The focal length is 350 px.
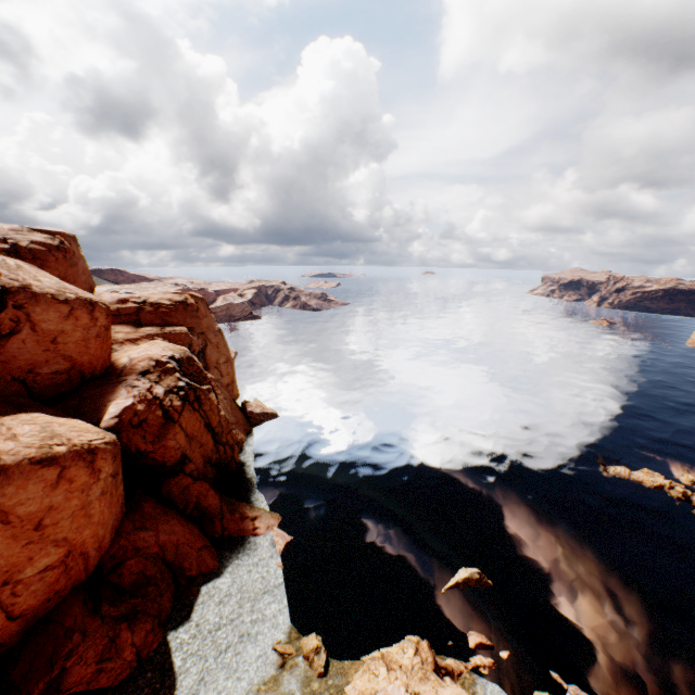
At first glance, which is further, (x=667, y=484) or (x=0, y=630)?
(x=667, y=484)

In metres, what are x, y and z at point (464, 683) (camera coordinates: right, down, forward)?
(7.39, 21.26, 21.98)

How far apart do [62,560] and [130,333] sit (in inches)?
1216

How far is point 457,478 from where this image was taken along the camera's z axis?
41969 millimetres

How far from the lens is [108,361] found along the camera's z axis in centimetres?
3550

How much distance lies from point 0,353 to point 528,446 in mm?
58428

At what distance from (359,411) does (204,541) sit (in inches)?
1316

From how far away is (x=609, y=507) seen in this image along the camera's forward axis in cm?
3738

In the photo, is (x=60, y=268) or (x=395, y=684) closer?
(x=395, y=684)

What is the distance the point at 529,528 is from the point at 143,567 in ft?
112

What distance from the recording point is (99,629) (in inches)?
827

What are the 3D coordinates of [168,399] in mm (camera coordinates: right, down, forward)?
(-16964, 4898, 33000)

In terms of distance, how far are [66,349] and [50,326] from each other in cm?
230

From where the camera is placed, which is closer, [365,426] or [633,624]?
[633,624]

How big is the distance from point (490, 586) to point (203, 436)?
98.0 ft

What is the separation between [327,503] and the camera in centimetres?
3775

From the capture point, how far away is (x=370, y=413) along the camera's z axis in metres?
58.4

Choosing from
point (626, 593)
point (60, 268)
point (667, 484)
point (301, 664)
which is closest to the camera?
point (301, 664)

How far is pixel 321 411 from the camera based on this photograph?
194 feet

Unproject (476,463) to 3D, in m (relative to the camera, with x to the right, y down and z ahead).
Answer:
(16.66, 14.98, 45.00)

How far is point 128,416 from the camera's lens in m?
28.7

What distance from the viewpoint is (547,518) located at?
3578cm

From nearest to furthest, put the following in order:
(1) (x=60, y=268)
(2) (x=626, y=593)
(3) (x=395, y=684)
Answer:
(3) (x=395, y=684) → (2) (x=626, y=593) → (1) (x=60, y=268)
